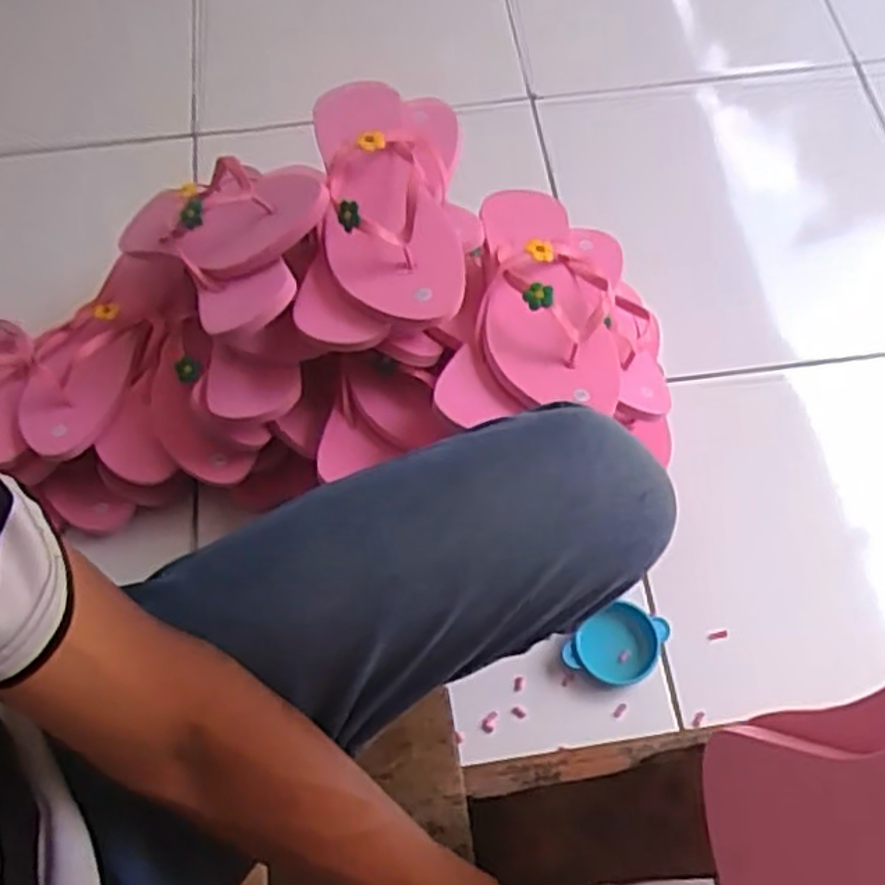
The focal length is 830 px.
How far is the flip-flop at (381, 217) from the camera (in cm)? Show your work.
Endpoints: (383, 83), (401, 321)
Real size ≈ 18.5 cm
Size in pixels = √((401 - 383)² + (321 - 83)²) = 239 px
Distance from the camera = focal length · real size / size in pixels = 830 · 18.5 / 239 = 64.2 cm
